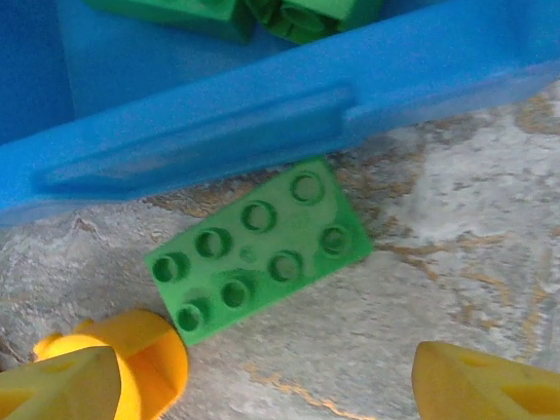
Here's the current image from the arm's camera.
Query: I'm trying to figure out if point (x=62, y=88) or the green brick near (x=261, y=249) is closer to the camera. Which?
Result: The green brick near (x=261, y=249).
Query: I'm trying to figure out if point (x=318, y=56) or point (x=415, y=288) is closer to the camera. Which?
Result: Point (x=318, y=56).
Query: I'm trying to figure out if point (x=151, y=27) or point (x=270, y=274) is closer to the camera. Which?
Result: Point (x=270, y=274).
Query: I'm trying to figure out if point (x=122, y=144) or point (x=330, y=189) is closer to the camera. Which?
Result: Point (x=122, y=144).
Query: Measure the straight-line distance from point (x=122, y=144) to the green brick near (x=261, y=249). (Unit: inches)
Result: Roughly 2 inches.
Query: Estimate the distance that separates point (x=62, y=88) and point (x=415, y=288). (Unit: inches)
Result: Roughly 6 inches.
